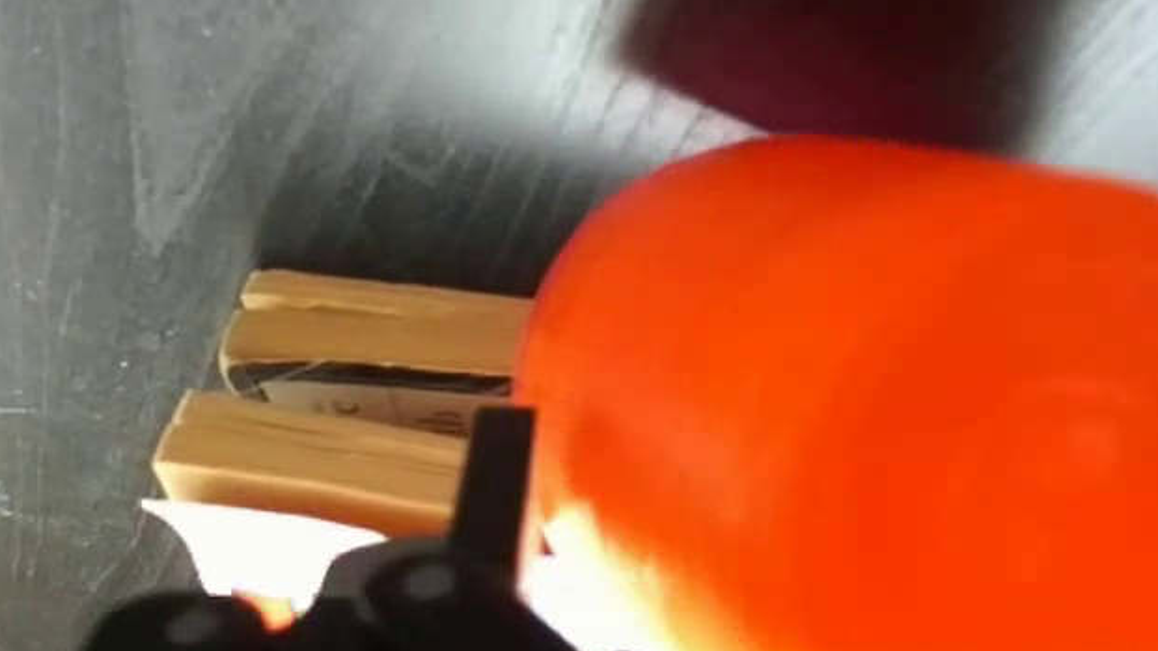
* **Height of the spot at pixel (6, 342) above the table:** 0 millimetres
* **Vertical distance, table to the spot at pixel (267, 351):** 19 millimetres
